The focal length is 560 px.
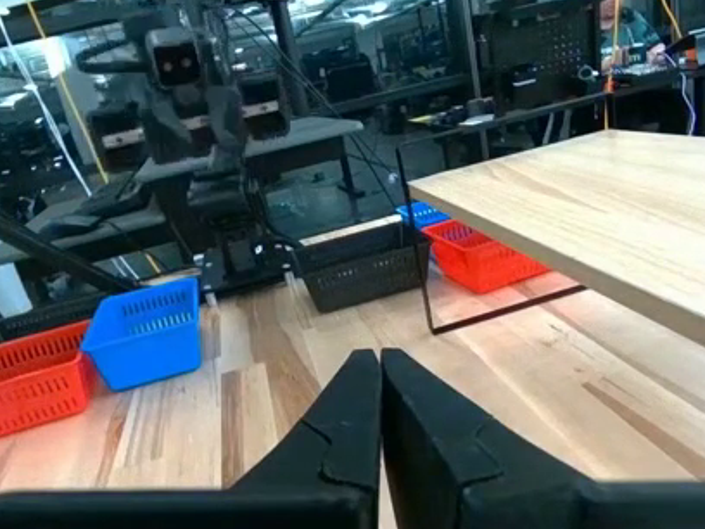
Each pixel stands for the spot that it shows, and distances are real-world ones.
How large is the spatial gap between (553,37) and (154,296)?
212.2 cm

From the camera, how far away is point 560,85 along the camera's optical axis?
2303 millimetres

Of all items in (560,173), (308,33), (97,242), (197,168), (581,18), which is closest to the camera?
(560,173)

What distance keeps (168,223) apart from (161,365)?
24.06 inches

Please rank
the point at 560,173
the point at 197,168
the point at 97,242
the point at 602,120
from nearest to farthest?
the point at 560,173 < the point at 197,168 < the point at 97,242 < the point at 602,120

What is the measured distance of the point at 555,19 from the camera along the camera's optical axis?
2243 mm

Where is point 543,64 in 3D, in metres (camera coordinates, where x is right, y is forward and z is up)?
(0.760, 2.285, 0.797)

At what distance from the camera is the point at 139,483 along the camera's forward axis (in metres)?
0.398

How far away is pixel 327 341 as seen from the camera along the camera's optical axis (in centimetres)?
56.0

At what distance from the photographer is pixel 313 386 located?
1.579 feet

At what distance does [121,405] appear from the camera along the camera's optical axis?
51.2 centimetres

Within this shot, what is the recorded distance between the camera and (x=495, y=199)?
384 millimetres

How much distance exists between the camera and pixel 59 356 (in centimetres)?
58.7

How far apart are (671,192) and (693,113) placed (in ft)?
8.962

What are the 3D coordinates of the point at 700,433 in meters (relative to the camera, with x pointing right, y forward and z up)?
(0.211, 0.344, -0.102)

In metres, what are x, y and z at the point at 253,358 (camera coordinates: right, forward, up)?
(-0.099, 0.553, -0.094)

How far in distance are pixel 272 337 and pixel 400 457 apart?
516 mm

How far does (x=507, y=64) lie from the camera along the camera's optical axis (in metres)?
2.277

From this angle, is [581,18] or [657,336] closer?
[657,336]

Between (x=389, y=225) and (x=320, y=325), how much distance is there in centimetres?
26.6

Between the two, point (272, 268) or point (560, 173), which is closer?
point (560, 173)

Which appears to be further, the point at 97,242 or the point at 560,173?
the point at 97,242

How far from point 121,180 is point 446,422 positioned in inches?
53.60
